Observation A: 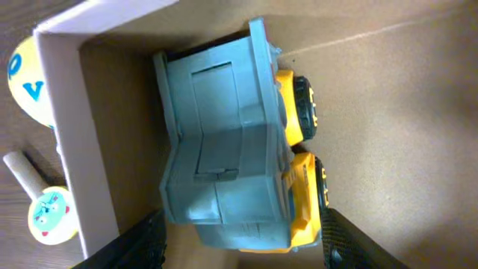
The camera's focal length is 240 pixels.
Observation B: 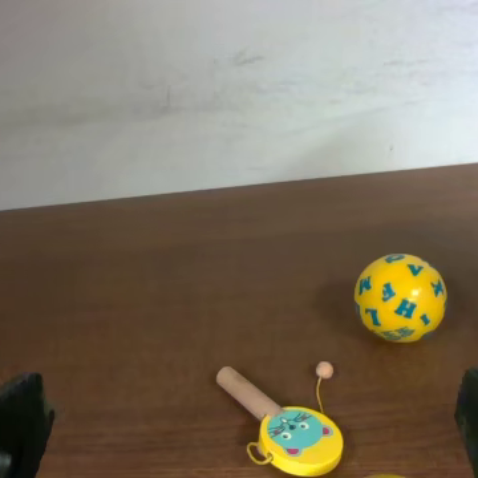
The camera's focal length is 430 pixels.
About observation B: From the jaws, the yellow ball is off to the right as seen in the photo.
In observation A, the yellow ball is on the left.
